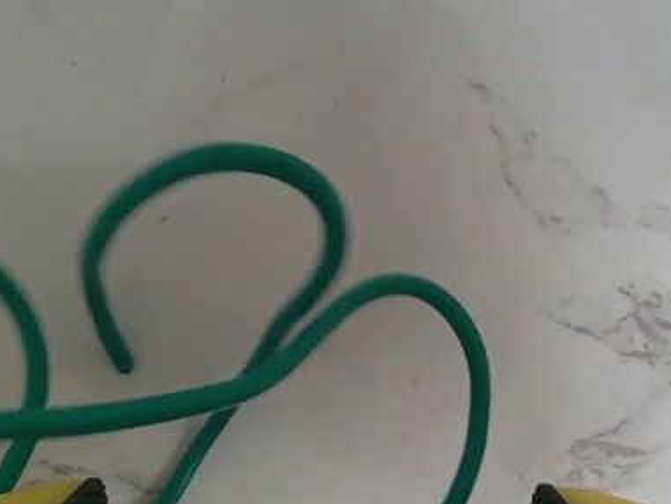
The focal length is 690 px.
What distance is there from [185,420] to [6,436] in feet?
0.087

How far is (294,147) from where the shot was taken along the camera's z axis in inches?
4.22

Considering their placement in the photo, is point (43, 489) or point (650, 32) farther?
point (650, 32)

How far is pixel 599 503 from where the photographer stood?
0.083 m

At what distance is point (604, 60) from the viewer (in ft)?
0.399

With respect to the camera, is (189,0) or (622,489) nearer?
(189,0)

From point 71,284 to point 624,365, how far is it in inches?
3.94

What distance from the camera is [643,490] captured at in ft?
0.445

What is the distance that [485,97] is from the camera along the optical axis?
0.116m

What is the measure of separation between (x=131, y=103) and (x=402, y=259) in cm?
4.9

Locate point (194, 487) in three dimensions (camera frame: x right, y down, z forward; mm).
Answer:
(-23, 38, 108)

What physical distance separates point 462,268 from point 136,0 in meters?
0.066

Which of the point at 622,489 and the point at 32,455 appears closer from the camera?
the point at 32,455

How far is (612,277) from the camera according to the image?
0.417 feet

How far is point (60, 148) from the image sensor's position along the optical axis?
3.82 inches

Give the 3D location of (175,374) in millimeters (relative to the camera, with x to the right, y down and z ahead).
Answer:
(-25, 19, 105)

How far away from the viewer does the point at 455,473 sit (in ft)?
0.401

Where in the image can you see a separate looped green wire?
[282, 348]
